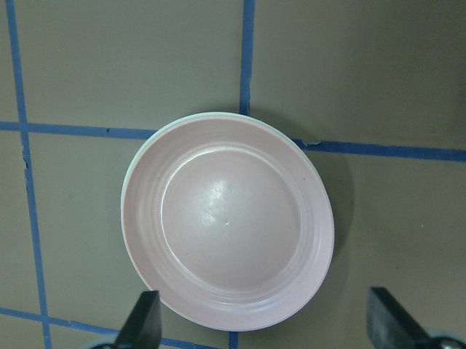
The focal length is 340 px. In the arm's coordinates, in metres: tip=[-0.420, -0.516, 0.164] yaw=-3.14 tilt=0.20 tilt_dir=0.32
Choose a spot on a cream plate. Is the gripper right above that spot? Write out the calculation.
Cream plate: at (227, 219)
Spot straight below the gripper: (282, 205)
Gap right in the image ≈ -0.055 m
Gap up in the image ≈ -0.018 m
Image right, in the arm's axes = (cos(yaw), sin(yaw)) = (cos(-3.14), sin(-3.14)) = (-1.000, -0.002)
Image up, in the arm's axes = (-sin(yaw), cos(yaw)) = (0.002, -1.000)
Move = gap right · image right + gap up · image up = -0.055 · (-1.000, -0.002) + (-0.018) · (0.002, -1.000) = (0.055, 0.018) m
New position = tip + move = (-0.420, -0.516) + (0.055, 0.018) = (-0.365, -0.498) m
Distance to move = √(0.055² + 0.018²) = 0.058 m
Lined up (within 0.02 m)? 0.058 ≥ 0.02, so no
